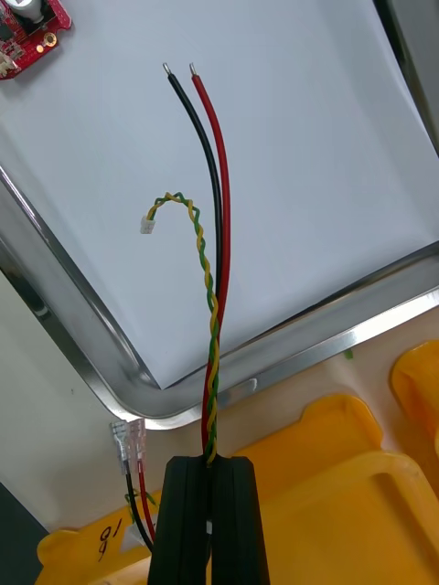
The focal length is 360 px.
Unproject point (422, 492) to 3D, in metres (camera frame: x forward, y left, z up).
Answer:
(0.193, -0.114, -0.108)

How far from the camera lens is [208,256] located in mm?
219

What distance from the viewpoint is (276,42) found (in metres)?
0.184

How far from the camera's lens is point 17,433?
0.268 meters

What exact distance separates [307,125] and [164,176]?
84 mm

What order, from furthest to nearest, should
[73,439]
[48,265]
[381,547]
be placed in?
[381,547]
[73,439]
[48,265]

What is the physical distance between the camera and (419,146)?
0.650 feet

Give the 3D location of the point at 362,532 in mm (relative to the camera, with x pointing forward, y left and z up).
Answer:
(291, -123, -196)

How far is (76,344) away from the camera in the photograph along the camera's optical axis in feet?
0.684

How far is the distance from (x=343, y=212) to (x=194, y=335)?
0.119m

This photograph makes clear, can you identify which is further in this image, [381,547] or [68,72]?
[381,547]

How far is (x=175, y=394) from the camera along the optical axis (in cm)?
23.6

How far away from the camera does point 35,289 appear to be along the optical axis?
0.653ft

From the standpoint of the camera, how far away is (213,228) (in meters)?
0.214

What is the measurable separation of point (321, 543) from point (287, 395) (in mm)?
146

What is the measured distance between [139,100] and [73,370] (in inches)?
7.01

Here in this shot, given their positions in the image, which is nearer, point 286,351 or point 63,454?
point 286,351

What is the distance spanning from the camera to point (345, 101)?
0.192 m

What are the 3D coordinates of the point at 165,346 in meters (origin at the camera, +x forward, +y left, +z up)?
(0.239, 0.030, -0.036)

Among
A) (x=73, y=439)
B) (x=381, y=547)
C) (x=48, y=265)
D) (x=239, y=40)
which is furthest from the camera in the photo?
(x=381, y=547)

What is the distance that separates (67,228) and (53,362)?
96 millimetres

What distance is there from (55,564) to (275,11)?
389 mm
